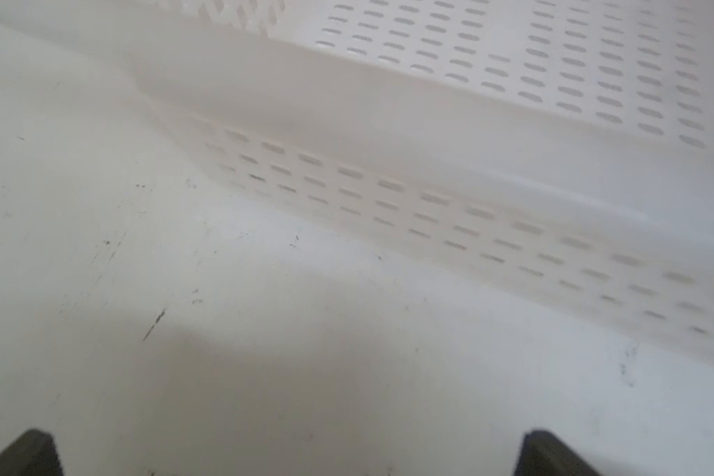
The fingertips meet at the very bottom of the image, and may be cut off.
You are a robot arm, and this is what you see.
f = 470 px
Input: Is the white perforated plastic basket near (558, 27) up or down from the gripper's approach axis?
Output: You'd move up.
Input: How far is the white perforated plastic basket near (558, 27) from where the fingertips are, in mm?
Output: The gap is 225 millimetres.
